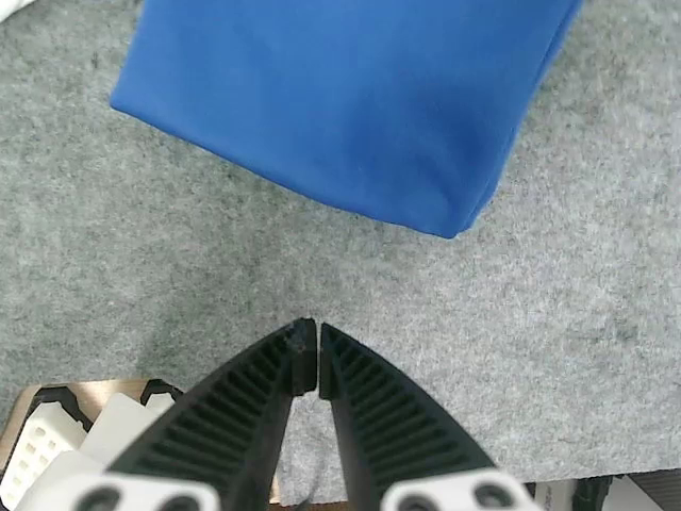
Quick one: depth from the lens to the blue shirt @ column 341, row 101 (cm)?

17.8 centimetres

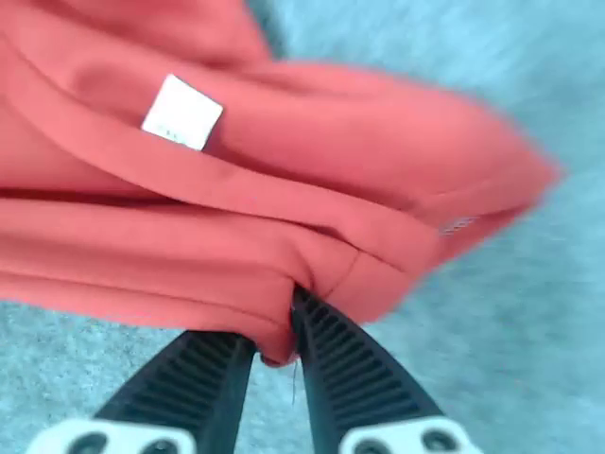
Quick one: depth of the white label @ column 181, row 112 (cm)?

12.3 centimetres

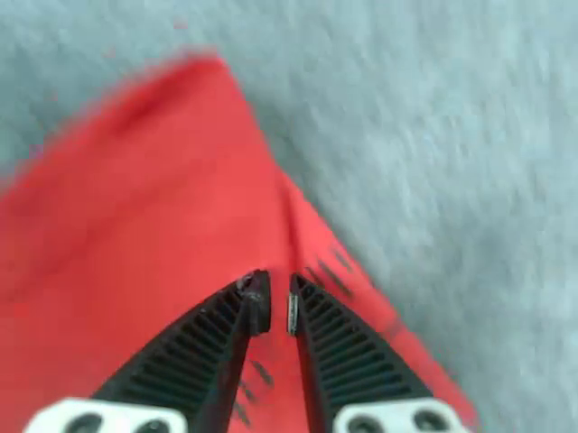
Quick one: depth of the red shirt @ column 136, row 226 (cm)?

14.4 centimetres

